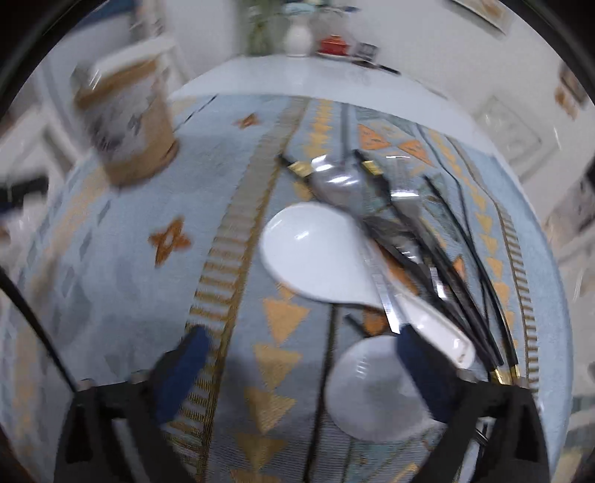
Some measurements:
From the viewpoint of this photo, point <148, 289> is fourteen centimetres away.
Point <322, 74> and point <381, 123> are twenty-eight centimetres apart.
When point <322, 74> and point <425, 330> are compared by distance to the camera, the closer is point <425, 330>.
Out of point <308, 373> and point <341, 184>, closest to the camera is point <308, 373>.
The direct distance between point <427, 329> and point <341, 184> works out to fourteen centimetres.
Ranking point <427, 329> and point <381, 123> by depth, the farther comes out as point <381, 123>.
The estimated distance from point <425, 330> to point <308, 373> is eight centimetres.
